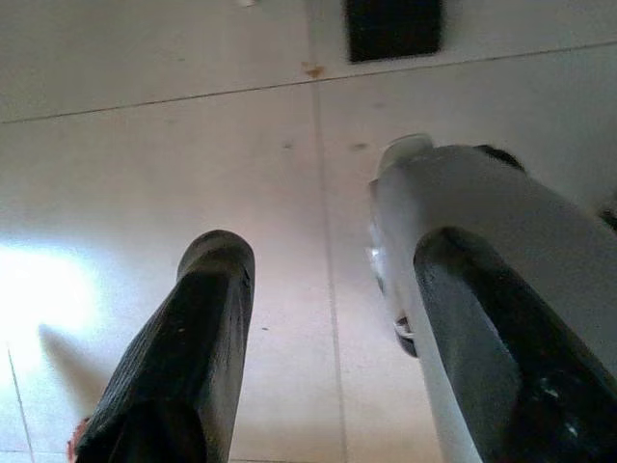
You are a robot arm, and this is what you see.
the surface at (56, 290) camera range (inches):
24
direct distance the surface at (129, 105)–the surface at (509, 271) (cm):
56
